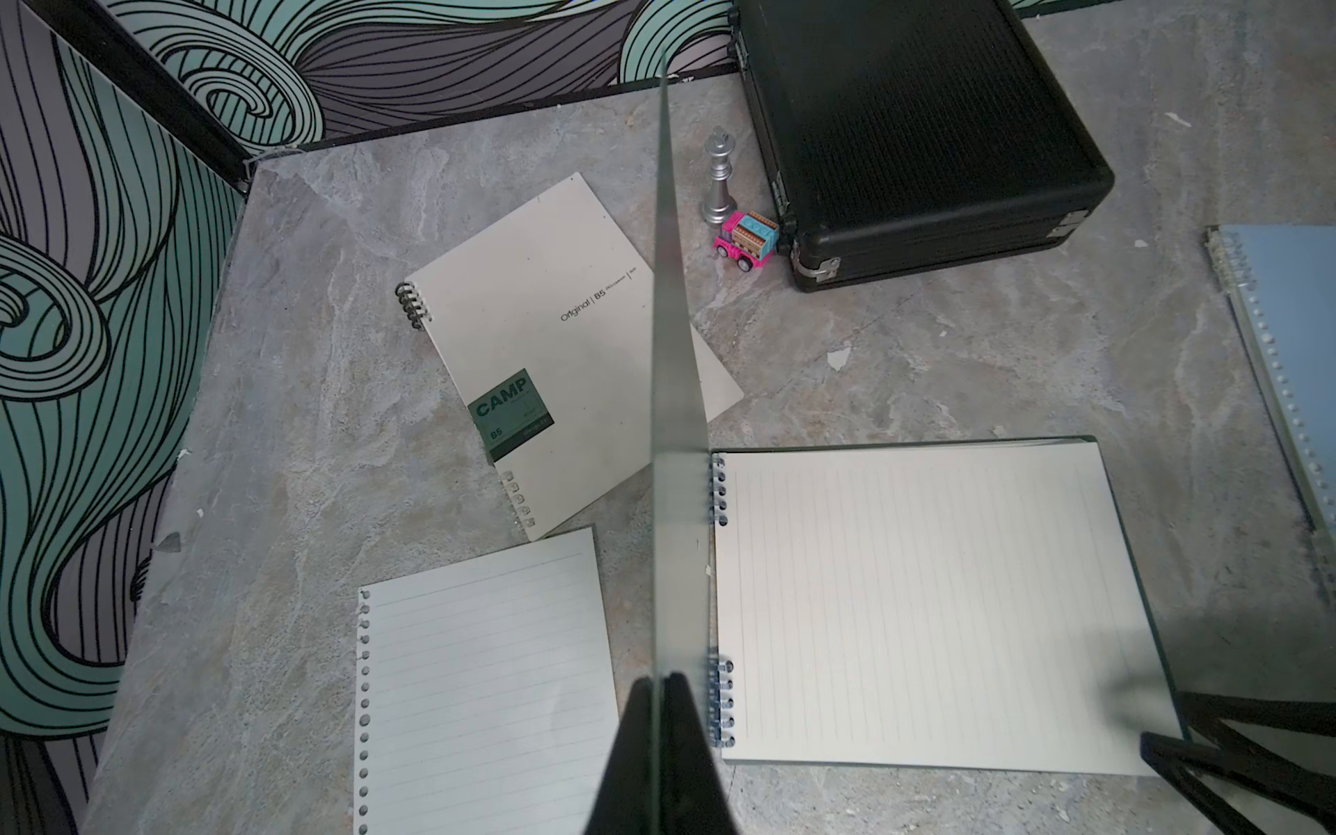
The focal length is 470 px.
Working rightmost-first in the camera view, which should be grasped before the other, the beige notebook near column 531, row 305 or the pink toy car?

The pink toy car.

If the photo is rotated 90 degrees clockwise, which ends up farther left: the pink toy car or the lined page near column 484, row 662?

The lined page.

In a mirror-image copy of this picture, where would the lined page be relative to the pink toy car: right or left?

Right.

